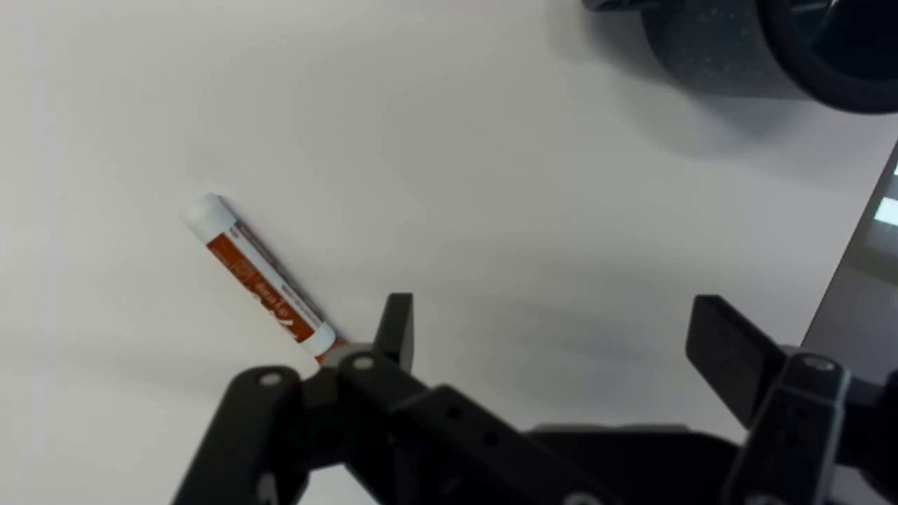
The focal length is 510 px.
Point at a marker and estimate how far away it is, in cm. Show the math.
Location: (263, 276)
Opposite edges: (249, 291), (279, 264)
Size in pixels = √((279 − 249)² + (291 − 264)²) = 40 px
Real size ≈ 1.9 cm
Distance = focal length × real size ÷ size in pixels = 510 × 1.9 ÷ 40 = 24.2 cm
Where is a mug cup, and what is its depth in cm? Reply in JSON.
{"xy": [729, 52], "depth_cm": 17.8}
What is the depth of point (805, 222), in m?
0.275
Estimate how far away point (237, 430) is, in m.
0.092
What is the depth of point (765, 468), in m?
0.075
